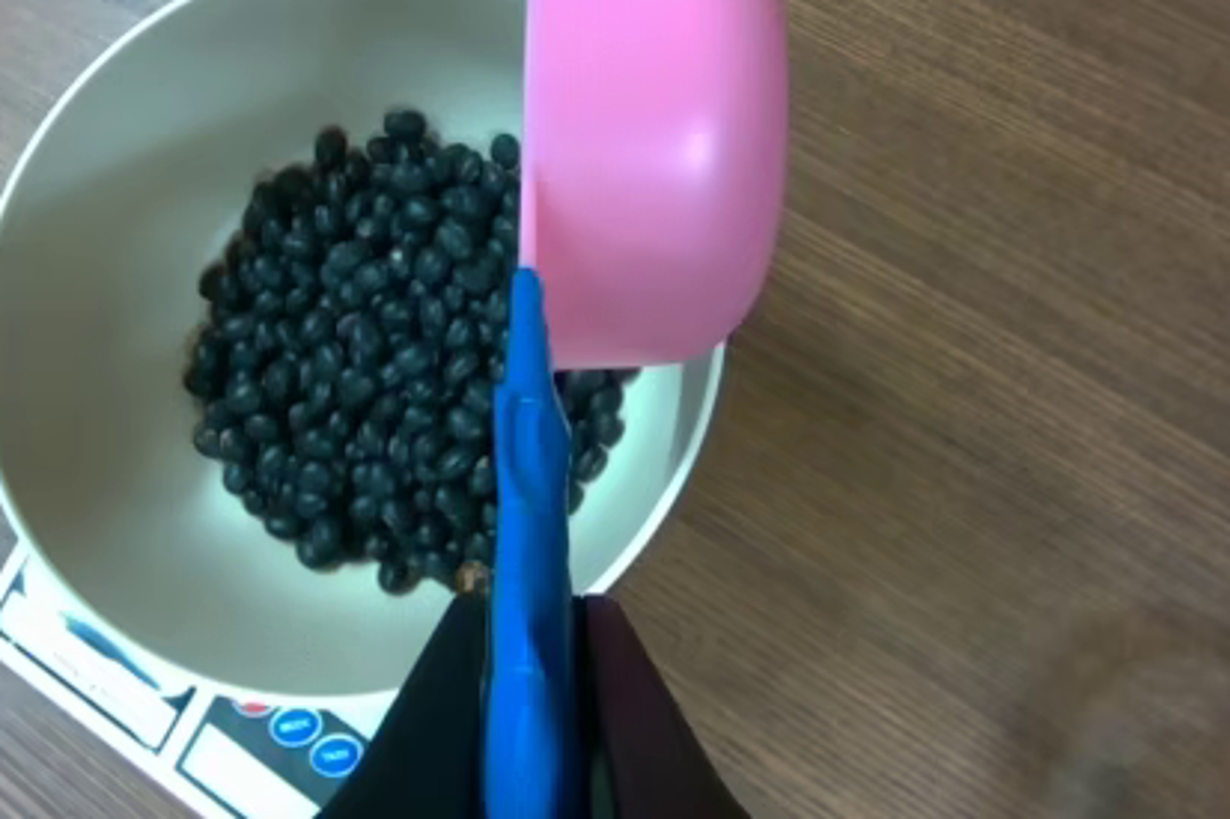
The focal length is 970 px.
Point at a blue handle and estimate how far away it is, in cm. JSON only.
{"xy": [528, 412], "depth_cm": 8.9}
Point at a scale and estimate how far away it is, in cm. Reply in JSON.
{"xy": [248, 760], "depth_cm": 27.0}
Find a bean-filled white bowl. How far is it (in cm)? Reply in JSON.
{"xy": [335, 34], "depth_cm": 25.0}
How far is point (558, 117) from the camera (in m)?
0.128
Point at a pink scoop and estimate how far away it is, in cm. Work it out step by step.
Position in the image: (653, 10)
Edges: (524, 115), (783, 121)
Size in pixels = √((783 − 524)² + (121 − 115)²) = 259 px
Actual size ≈ 3.6 cm
Distance = focal length × actual size ÷ size in pixels = 970 × 3.6 ÷ 259 = 13.5 cm
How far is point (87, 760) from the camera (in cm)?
29.3
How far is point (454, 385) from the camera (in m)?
0.247
